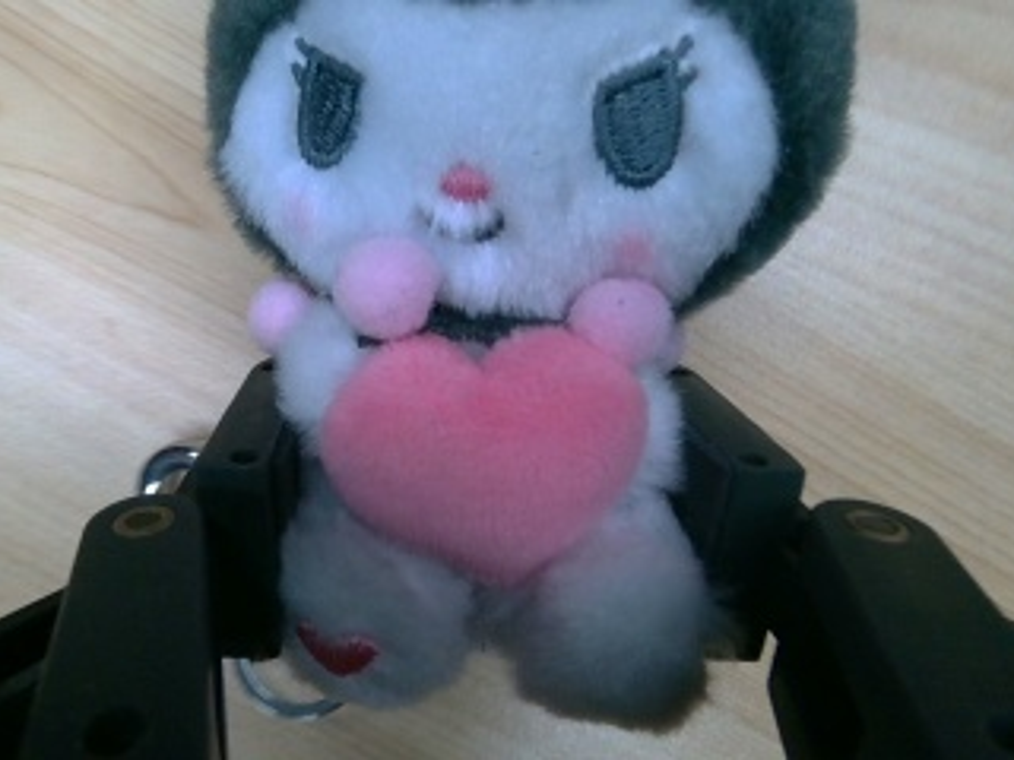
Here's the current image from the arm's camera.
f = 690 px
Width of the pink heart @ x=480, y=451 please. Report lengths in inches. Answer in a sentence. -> Edge to edge, the pink heart @ x=480, y=451 spans 1.1 in.
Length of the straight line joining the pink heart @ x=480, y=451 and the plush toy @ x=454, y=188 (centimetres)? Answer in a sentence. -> The straight-line distance between the pink heart @ x=480, y=451 and the plush toy @ x=454, y=188 is 2.6 cm.
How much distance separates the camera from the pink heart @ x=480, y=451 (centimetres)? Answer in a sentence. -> The camera sees the pink heart @ x=480, y=451 at a depth of 6.7 cm.
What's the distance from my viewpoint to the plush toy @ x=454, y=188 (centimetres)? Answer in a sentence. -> Along the camera's viewing axis, the plush toy @ x=454, y=188 is 6.8 cm out.
